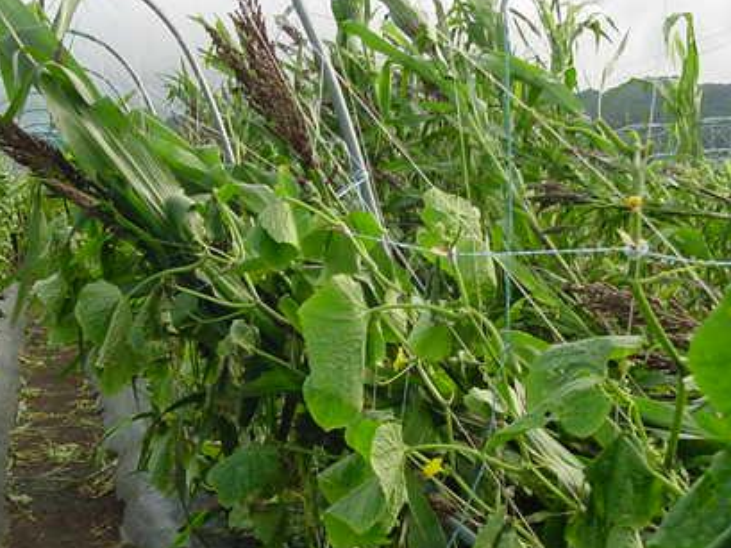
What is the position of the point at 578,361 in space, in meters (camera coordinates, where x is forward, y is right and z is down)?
(0.66, 0.13, 0.06)

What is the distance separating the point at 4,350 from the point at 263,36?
4.74 m

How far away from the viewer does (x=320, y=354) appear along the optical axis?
83cm

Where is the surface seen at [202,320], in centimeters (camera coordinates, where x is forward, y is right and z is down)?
(135, -21, 6)

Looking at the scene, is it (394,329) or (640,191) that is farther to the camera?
(394,329)

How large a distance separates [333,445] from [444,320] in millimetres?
486

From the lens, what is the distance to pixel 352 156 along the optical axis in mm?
1394

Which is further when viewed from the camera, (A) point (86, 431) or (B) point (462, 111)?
(A) point (86, 431)

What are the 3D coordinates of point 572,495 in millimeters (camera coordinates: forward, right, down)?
(917, 185, 197)

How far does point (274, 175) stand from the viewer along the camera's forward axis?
5.14 feet

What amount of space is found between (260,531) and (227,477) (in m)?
0.20

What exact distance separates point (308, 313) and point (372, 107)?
3.03 feet

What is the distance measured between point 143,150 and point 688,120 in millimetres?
779

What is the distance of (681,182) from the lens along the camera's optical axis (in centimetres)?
140

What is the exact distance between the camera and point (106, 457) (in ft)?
12.3

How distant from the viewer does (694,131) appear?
1555 millimetres

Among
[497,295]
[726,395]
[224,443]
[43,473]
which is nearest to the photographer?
[726,395]

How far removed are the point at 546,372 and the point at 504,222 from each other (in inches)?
22.8

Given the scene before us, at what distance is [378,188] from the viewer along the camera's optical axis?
67.2 inches

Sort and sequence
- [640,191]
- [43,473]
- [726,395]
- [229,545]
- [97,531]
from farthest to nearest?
[43,473] → [97,531] → [229,545] → [640,191] → [726,395]

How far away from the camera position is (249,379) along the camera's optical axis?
1.46m

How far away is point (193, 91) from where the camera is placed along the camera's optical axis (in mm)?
2565
